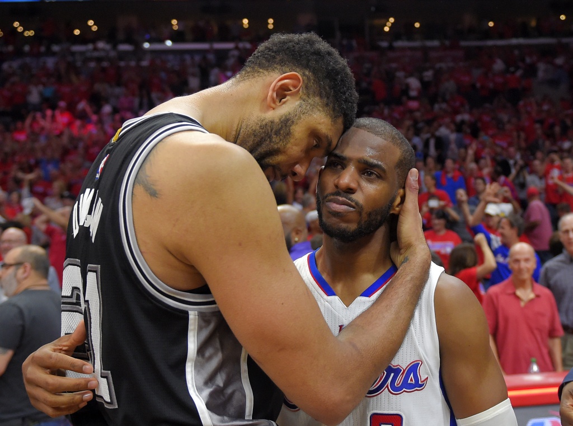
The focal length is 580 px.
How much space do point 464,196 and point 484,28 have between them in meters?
13.5

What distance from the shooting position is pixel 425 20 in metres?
18.7

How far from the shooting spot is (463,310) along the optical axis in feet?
5.69

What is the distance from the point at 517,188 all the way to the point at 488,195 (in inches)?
148

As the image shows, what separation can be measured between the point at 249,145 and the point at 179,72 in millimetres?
14982

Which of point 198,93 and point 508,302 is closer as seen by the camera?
point 198,93

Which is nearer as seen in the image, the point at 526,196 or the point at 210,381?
the point at 210,381

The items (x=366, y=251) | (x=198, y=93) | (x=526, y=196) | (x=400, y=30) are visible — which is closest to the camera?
(x=198, y=93)

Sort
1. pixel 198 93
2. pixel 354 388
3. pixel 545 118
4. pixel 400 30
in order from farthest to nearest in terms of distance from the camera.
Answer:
pixel 400 30 > pixel 545 118 > pixel 198 93 > pixel 354 388

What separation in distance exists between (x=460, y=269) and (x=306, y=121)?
3892mm

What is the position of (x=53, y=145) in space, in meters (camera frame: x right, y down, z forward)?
(-4.47, -1.30, 11.12)

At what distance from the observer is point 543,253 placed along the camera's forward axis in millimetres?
7234

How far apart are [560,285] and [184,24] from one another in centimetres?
1639

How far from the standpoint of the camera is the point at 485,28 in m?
18.3

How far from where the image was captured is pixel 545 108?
47.7ft

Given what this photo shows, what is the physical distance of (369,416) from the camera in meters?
1.78

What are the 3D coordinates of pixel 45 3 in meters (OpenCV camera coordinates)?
(-7.72, -6.72, 18.55)

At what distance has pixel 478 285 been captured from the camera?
5086 mm

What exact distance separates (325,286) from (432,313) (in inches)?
15.4

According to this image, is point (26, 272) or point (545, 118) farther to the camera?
point (545, 118)

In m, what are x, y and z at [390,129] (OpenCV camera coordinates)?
(0.35, -0.28, 1.93)

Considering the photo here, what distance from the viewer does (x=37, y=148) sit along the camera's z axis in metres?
11.0

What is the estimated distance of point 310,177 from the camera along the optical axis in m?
9.73
